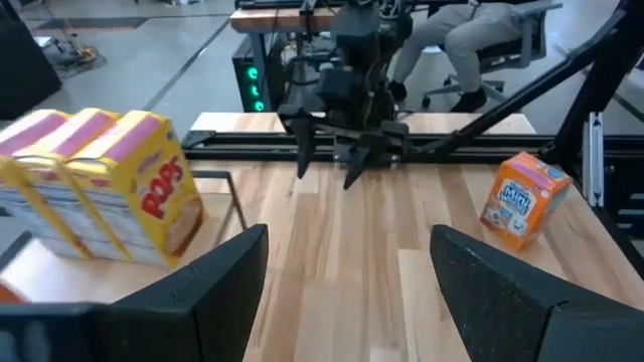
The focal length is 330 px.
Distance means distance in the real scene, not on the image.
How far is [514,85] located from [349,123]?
271.5 centimetres

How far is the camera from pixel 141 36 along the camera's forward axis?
4071 mm

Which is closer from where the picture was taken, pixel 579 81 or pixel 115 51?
pixel 579 81

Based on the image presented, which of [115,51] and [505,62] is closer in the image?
[505,62]

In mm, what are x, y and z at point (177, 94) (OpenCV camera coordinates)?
(-1289, -790, 2851)

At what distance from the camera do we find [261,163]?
65.7 centimetres

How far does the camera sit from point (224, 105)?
2.661m

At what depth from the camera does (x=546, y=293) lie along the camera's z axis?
0.062m

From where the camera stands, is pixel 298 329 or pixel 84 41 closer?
pixel 298 329

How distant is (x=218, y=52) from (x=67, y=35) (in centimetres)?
197.5

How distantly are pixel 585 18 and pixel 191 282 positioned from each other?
4.372 meters

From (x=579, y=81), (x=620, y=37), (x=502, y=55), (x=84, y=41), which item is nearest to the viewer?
(x=620, y=37)

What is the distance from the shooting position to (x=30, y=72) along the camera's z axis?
2.716 meters

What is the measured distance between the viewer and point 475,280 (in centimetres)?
8.0

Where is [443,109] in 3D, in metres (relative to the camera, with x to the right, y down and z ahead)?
(0.918, -0.576, 2.506)

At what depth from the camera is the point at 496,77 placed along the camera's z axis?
106.23 inches

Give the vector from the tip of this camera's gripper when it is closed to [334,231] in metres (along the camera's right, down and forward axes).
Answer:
(0.006, 0.057, 0.410)

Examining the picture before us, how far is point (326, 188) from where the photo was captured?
0.593m

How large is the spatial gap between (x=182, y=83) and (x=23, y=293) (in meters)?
3.062

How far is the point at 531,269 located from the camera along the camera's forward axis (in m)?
0.073

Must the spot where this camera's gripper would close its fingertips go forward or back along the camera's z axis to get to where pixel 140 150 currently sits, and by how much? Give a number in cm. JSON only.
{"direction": "forward", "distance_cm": 13.7}

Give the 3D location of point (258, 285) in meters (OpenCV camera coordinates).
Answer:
(-0.019, 0.029, 0.095)

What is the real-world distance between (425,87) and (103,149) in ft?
9.310

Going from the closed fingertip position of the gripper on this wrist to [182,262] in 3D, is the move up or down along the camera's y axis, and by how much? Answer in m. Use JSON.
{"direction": "down", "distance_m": 0.056}

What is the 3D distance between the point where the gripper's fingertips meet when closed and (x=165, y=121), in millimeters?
226

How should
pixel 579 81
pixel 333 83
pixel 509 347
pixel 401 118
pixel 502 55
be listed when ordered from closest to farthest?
1. pixel 509 347
2. pixel 333 83
3. pixel 579 81
4. pixel 401 118
5. pixel 502 55

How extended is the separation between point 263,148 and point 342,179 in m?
0.184
